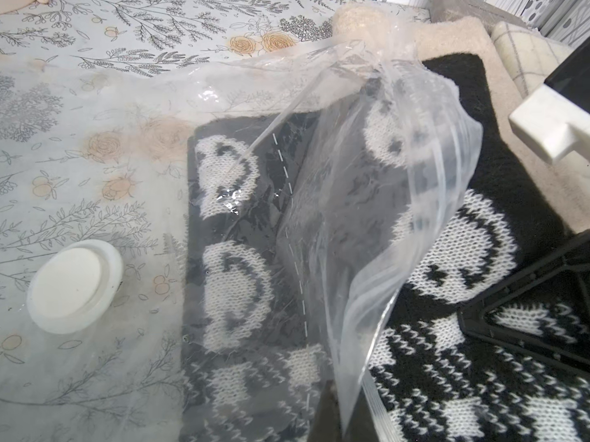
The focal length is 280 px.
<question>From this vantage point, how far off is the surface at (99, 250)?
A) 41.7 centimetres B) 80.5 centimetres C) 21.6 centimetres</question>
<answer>C</answer>
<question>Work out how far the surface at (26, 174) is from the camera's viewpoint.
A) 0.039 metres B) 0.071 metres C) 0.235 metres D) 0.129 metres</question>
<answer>C</answer>
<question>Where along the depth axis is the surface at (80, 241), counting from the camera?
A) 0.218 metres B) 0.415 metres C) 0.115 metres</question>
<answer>A</answer>
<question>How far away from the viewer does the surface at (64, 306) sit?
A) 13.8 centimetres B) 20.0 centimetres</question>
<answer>B</answer>
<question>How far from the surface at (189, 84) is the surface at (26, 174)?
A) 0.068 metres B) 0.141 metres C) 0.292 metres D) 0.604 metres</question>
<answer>B</answer>
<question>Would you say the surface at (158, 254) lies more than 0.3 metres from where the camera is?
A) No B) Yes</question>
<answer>A</answer>
